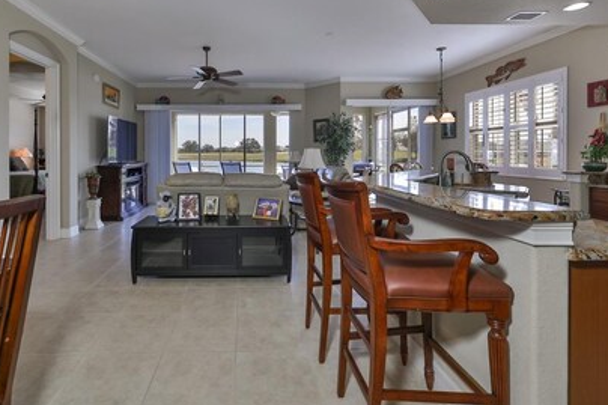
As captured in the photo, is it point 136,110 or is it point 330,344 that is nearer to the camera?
point 330,344

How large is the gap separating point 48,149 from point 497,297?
16.4 ft

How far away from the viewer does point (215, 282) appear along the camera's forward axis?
3273 mm

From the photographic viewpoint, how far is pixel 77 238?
4472mm

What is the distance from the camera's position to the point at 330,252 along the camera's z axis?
2.04m

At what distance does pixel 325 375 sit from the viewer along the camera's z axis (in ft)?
6.86

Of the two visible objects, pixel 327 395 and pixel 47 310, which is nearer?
pixel 327 395

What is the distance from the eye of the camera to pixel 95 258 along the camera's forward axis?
374cm

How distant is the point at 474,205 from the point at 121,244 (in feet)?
13.6

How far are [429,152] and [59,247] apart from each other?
678 centimetres

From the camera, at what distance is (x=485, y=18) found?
11.1ft

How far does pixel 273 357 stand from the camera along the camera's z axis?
2.21m

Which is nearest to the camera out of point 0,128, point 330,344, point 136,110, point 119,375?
point 119,375

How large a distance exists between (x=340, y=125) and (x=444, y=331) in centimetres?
571

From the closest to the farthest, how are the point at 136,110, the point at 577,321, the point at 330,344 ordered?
the point at 577,321 < the point at 330,344 < the point at 136,110

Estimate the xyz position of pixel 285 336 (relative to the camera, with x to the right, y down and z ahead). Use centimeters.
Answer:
(-16, 84, 245)

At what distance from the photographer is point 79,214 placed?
4.82 metres

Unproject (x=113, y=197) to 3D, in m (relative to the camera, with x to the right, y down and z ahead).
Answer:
(-3.16, -0.08, 5.50)

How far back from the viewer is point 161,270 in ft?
10.4

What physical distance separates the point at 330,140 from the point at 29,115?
6.75 metres

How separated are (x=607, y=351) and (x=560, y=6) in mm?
2906

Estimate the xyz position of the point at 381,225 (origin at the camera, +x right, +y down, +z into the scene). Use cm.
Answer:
(41, 11, 218)
